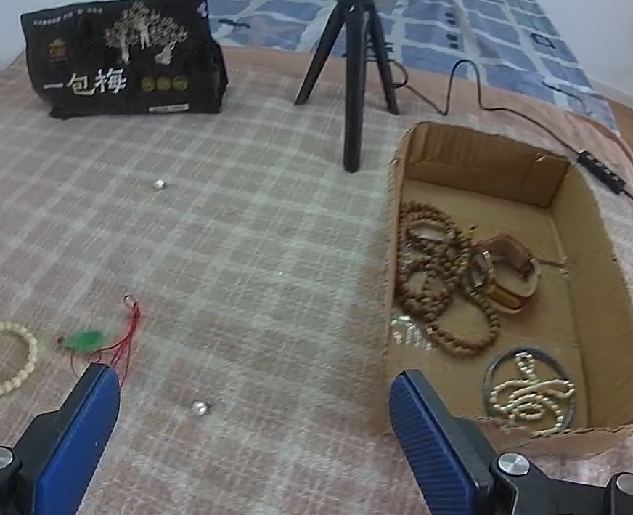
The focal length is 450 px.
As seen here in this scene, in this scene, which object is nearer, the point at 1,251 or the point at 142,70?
the point at 1,251

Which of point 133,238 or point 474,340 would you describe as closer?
point 474,340

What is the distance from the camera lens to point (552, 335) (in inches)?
11.86

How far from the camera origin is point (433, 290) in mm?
323

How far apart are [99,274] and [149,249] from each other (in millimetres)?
46

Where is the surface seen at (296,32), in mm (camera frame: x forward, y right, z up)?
(709, -24, 391)

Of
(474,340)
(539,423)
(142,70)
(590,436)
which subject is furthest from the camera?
(142,70)

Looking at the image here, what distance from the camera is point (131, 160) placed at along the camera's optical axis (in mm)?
415

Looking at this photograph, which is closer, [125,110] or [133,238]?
[133,238]

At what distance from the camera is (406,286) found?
31.2 centimetres

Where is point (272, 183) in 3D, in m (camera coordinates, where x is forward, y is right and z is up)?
(0.401, -0.039, 0.067)

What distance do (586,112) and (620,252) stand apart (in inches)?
13.98

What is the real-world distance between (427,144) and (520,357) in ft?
0.663

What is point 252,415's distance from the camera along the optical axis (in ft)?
0.844

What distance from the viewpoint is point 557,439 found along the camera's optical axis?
0.198m

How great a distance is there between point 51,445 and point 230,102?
1.596 feet

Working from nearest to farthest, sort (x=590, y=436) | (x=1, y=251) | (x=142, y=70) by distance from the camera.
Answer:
1. (x=590, y=436)
2. (x=1, y=251)
3. (x=142, y=70)

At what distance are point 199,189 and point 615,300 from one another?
13.98 inches

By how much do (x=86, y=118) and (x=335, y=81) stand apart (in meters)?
0.321

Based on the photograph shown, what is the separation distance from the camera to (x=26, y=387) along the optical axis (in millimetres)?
248

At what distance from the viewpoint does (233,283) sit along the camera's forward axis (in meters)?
0.321

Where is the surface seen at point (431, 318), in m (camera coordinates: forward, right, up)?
(0.294, 0.078, -0.041)

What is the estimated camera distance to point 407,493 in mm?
230
